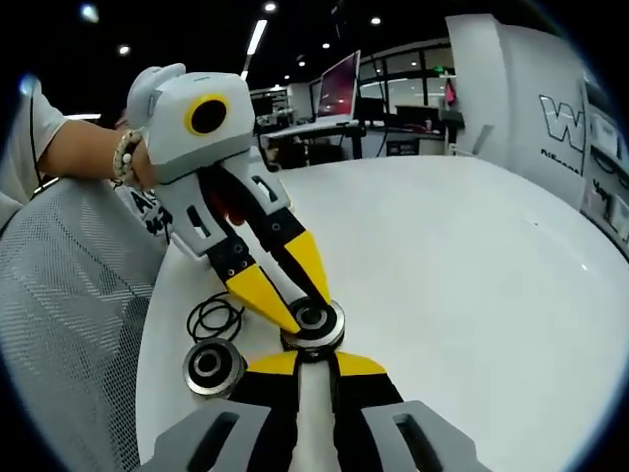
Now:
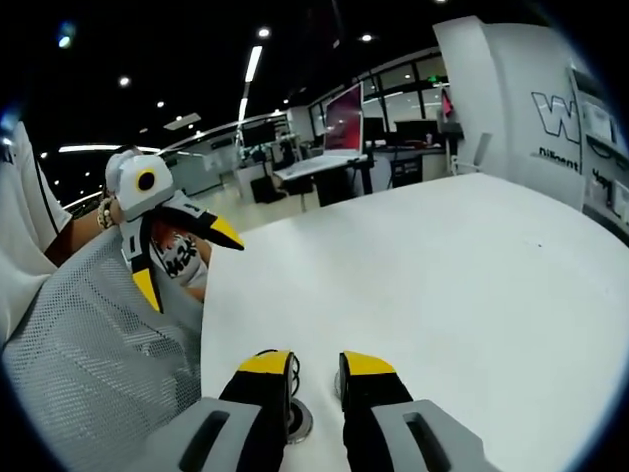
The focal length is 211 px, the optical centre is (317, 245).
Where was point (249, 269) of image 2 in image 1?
hidden
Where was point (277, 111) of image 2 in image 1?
[277, 86]
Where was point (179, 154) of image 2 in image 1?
hidden
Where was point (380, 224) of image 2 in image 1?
[363, 183]
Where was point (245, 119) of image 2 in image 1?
hidden
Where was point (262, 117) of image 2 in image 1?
[261, 91]
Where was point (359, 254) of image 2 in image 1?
[336, 205]
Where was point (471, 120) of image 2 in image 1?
[474, 112]
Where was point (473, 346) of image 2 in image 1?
[462, 310]
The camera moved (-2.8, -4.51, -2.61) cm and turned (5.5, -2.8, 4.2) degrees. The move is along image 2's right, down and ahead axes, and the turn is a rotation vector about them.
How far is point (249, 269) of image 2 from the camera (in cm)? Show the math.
Match in image 1: hidden, so can't triangulate
Depth ≈ 35.7 cm
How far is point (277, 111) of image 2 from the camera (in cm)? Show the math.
Match in image 1: (277, 86)
Lens distortion: too large to triangulate
Depth ≈ 405.9 cm
